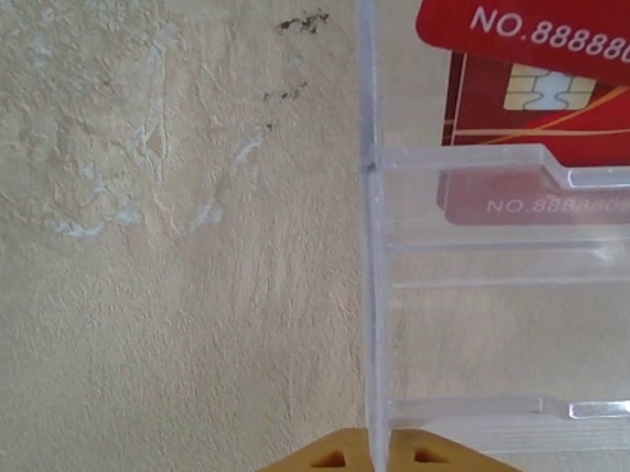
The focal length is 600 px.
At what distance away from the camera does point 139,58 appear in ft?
0.468

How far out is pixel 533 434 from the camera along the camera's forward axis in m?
0.125

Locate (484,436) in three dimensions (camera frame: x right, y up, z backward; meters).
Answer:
(0.037, -0.044, -0.126)

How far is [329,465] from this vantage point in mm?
80

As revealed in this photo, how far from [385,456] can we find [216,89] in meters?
0.093

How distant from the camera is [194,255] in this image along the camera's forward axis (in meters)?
0.137

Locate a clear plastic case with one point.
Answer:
(610,335)

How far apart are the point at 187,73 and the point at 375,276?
6.4 cm

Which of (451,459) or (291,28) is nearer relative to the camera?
(451,459)

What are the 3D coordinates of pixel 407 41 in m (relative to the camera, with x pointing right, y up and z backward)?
(0.021, 0.045, -0.136)

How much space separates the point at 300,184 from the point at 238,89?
27mm

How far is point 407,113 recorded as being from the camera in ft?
0.440

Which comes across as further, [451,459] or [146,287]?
[146,287]

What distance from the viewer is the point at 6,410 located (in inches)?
5.47

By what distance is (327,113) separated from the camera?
5.37 inches

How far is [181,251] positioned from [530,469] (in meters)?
0.091

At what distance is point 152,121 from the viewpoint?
0.141m
